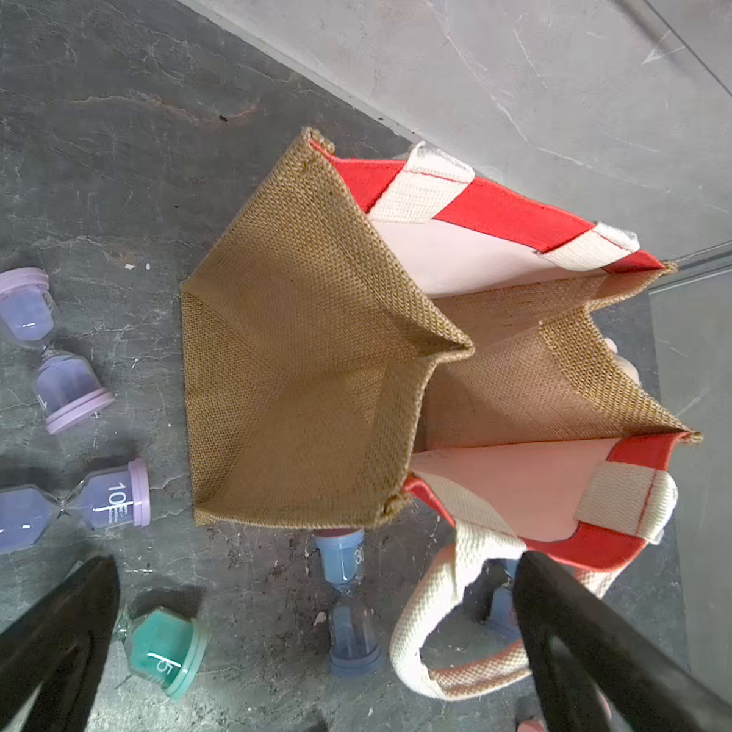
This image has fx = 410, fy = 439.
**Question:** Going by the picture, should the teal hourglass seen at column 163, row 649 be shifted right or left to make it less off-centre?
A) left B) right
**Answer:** B)

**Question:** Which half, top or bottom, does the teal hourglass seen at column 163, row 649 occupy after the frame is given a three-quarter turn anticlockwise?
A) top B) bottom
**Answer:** A)

